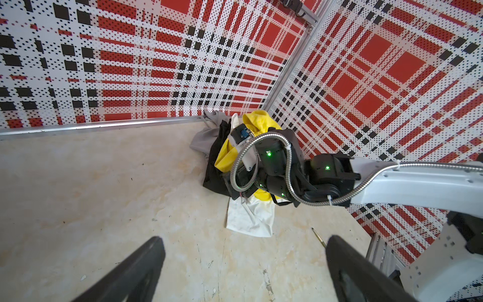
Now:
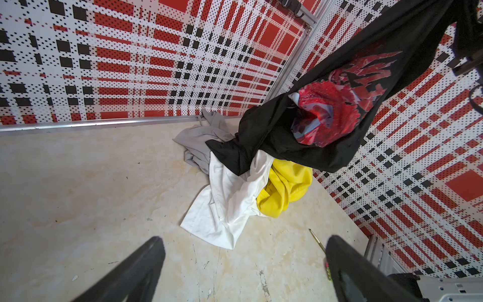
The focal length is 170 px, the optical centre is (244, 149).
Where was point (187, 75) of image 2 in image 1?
[189, 76]
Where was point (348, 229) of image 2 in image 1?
[351, 228]
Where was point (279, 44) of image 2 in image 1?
[280, 44]
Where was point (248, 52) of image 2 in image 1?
[250, 52]
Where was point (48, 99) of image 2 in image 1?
[54, 102]
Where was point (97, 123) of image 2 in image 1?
[101, 125]
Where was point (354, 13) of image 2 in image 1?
[356, 11]
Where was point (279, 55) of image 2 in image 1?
[280, 54]
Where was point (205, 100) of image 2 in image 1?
[207, 100]
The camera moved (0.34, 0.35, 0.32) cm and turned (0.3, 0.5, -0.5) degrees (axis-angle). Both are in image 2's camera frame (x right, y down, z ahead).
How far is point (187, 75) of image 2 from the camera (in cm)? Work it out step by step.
Match in image 1: (189, 76)
Lens distortion: small
Without the rotation = (189, 76) rotated by (-0.3, -0.5, 0.5) degrees = (188, 76)
Parallax in x = 188 - 187 = 1 px, too small to triangulate
Depth: about 57.3 cm
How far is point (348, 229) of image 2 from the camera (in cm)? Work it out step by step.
Match in image 1: (351, 228)
Lens distortion: small, but non-square pixels can throw off triangulation
Depth: about 66.3 cm
